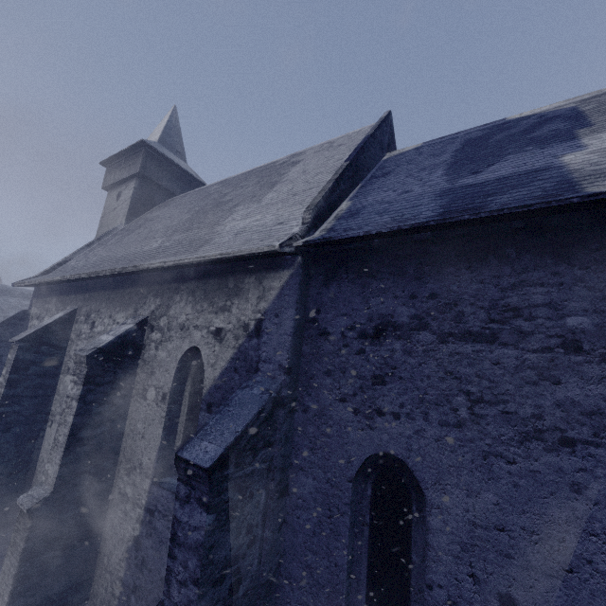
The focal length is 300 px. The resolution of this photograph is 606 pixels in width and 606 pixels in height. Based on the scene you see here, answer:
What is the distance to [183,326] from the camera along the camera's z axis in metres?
6.59

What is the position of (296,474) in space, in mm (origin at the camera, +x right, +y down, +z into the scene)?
(-97, 2701, 4762)

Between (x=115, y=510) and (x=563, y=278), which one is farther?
(x=115, y=510)

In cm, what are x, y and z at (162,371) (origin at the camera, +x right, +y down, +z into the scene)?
(-308, 150, 663)

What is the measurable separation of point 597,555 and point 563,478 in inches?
25.6

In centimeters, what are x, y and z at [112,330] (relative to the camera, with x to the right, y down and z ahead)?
(-456, 67, 723)

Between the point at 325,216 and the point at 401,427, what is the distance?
402 cm

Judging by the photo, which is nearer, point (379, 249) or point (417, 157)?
point (379, 249)

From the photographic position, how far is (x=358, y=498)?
4.38m

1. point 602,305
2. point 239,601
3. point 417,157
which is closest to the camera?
point 602,305

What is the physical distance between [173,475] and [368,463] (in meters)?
4.23

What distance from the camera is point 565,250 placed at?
353 centimetres

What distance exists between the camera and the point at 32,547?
18.2 ft

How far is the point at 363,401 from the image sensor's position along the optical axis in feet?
14.6

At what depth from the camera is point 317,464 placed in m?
4.61

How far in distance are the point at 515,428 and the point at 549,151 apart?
445 cm

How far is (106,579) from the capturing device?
6.09 metres

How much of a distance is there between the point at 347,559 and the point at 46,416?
31.9ft

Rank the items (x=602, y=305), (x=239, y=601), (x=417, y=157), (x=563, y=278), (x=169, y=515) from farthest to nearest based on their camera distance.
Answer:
1. (x=417, y=157)
2. (x=169, y=515)
3. (x=239, y=601)
4. (x=563, y=278)
5. (x=602, y=305)

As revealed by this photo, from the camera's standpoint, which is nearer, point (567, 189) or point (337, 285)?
point (567, 189)

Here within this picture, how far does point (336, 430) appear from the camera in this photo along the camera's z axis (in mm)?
4566

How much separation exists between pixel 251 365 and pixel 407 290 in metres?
2.87

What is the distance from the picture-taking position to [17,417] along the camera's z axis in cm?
859
